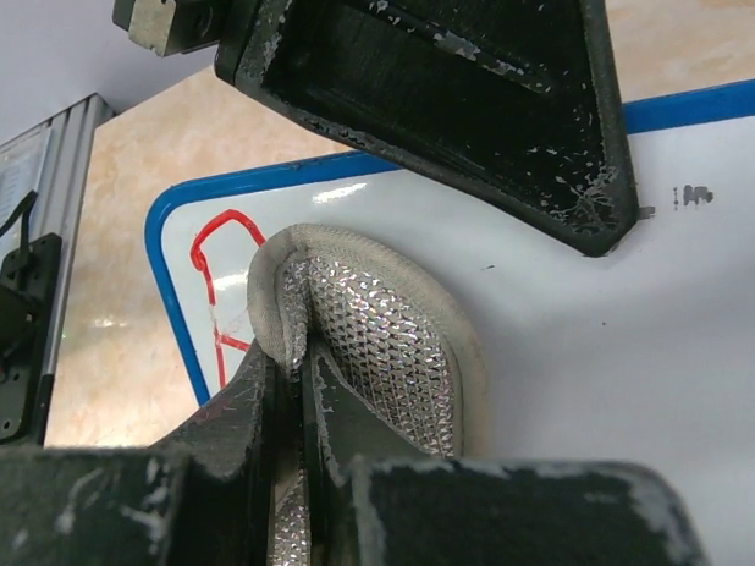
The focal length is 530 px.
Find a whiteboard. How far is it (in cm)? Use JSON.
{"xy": [655, 342], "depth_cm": 11.9}
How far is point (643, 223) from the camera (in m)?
0.108
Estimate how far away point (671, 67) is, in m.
0.309
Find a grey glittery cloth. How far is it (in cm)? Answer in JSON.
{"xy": [331, 284], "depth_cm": 13.2}
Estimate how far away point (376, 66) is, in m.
0.098
